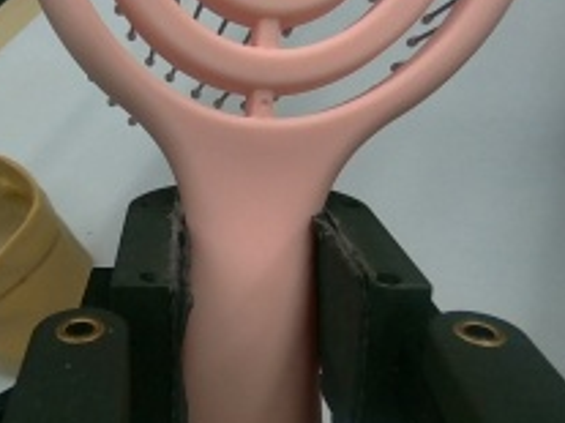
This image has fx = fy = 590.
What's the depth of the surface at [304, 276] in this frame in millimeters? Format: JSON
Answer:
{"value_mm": 87}
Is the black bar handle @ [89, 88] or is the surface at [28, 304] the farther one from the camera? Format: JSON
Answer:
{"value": null}
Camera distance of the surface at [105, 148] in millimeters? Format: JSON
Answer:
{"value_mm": 363}
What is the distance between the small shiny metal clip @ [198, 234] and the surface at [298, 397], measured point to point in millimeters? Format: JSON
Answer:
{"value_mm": null}
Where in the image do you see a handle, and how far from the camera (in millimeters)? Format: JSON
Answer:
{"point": [255, 282], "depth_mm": 84}
